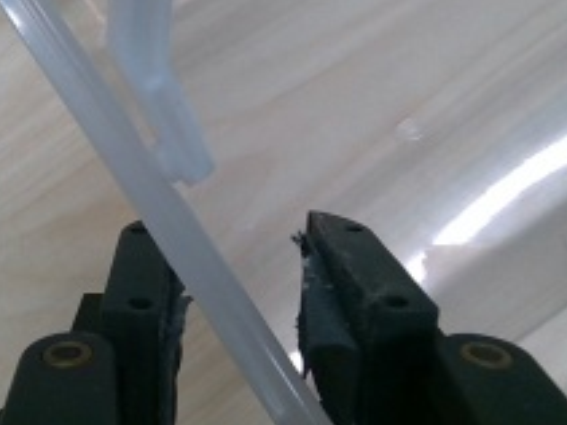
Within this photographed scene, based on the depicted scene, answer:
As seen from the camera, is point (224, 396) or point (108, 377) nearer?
point (108, 377)

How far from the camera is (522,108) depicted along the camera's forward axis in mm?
187

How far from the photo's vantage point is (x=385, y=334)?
79 mm

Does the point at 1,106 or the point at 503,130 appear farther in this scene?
the point at 503,130

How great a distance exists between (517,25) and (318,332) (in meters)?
0.142

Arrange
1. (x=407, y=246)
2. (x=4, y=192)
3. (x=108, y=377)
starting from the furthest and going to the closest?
(x=407, y=246) → (x=4, y=192) → (x=108, y=377)

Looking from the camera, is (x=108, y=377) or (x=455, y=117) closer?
(x=108, y=377)

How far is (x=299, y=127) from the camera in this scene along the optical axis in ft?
0.570

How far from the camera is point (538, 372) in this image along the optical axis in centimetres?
7.5

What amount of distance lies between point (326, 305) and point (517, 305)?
0.354 ft

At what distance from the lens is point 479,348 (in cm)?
7.9

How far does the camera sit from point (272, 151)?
17.1 cm

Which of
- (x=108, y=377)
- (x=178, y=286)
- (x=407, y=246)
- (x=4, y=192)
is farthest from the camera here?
(x=407, y=246)

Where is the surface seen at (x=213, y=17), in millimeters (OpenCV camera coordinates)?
(-21, -57, 172)

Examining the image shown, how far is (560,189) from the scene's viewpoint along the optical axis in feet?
0.614

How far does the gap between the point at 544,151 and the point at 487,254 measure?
0.035m

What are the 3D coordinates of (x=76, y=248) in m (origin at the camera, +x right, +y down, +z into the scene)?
(-0.058, 0.010, 0.158)

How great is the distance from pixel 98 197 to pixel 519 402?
0.124 m

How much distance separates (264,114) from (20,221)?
0.077 metres

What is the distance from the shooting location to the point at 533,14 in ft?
0.627

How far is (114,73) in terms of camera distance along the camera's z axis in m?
0.164

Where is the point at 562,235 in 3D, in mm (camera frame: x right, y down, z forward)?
(81, 7, 186)

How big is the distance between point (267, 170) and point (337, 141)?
2.2 centimetres
